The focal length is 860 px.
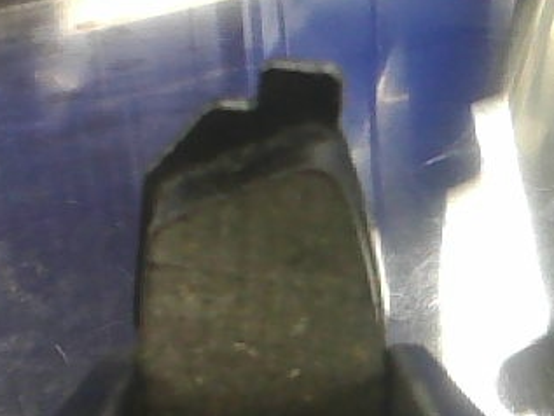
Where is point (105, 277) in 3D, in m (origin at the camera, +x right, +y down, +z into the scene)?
(-0.084, 0.034, 0.424)

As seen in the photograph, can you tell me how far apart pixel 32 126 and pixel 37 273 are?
11.6 centimetres

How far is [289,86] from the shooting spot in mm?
108

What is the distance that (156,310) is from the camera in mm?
108

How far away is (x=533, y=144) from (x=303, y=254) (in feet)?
1.509

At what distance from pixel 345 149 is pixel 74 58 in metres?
0.478

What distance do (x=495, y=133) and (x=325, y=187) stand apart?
45.8 centimetres

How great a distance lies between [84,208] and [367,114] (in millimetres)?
190

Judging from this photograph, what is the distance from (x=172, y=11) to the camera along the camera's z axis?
2.006 ft

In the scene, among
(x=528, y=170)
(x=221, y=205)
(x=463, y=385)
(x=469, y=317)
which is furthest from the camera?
(x=528, y=170)

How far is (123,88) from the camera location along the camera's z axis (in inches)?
21.19

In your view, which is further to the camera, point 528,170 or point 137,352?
point 528,170

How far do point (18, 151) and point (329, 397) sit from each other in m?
0.407

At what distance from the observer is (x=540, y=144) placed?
53.8 cm

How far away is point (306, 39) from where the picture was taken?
602mm

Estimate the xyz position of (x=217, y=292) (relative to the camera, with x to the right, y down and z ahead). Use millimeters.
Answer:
(-7, 11, 108)

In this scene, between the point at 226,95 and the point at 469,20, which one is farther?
the point at 469,20

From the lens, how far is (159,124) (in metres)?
0.515

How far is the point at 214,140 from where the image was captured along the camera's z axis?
0.360 ft

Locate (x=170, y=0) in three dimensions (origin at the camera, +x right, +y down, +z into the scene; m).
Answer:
(-0.077, -0.150, 0.621)

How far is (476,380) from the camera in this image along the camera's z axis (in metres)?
0.402

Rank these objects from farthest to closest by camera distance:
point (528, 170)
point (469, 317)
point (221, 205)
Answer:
point (528, 170), point (469, 317), point (221, 205)

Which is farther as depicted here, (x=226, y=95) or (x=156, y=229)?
(x=226, y=95)
